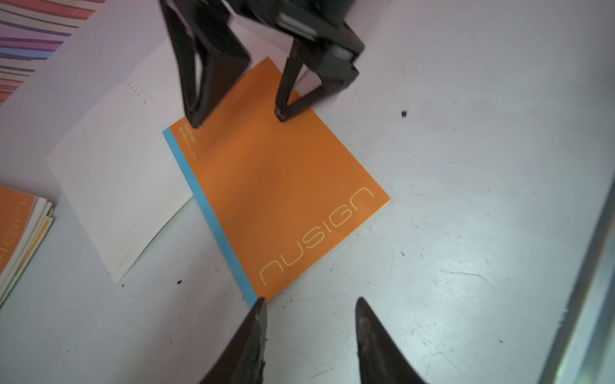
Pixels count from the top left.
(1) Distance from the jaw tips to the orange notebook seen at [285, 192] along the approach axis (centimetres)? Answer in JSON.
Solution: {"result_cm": 13}
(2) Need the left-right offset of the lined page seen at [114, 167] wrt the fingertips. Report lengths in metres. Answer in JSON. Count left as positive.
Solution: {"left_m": 0.23}
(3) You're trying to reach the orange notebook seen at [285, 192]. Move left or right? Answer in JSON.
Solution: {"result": "left"}
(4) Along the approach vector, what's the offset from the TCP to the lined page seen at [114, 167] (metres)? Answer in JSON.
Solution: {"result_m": 0.18}
